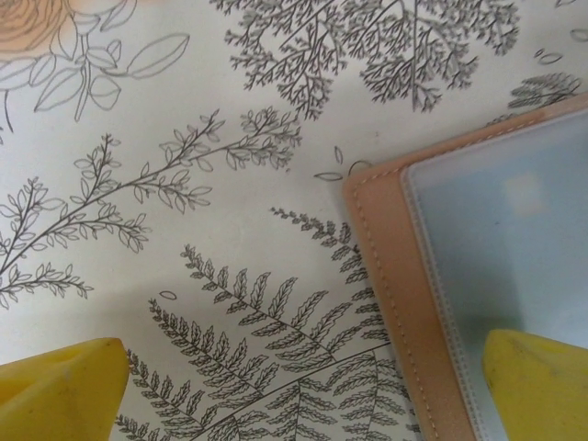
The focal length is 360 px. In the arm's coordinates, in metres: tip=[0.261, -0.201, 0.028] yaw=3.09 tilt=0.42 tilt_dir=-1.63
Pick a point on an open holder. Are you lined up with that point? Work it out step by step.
Open holder: pixel (381, 277)
Going straight down, the gripper lands at: (303, 334)
Offset right in the picture: about 0.023 m
Offset up in the picture: about 0.017 m
Picture right, in the arm's axes = (cos(yaw), sin(yaw)) = (cos(3.09), sin(3.09)) = (-0.999, 0.052)
Picture up, in the arm's axes = (-sin(yaw), cos(yaw)) = (-0.052, -0.999)
Move = offset right * picture right + offset up * picture up = 0.023 * (-0.999, 0.052) + 0.017 * (-0.052, -0.999) = (-0.024, -0.016) m
Goal = tip + move = (0.261, -0.201) + (-0.024, -0.016) = (0.237, -0.217) m
Distance to move = sqrt((-0.024)^2 + (-0.016)^2) = 0.029 m
Lined up (within 0.02 m)? 0.029 >= 0.02, so no
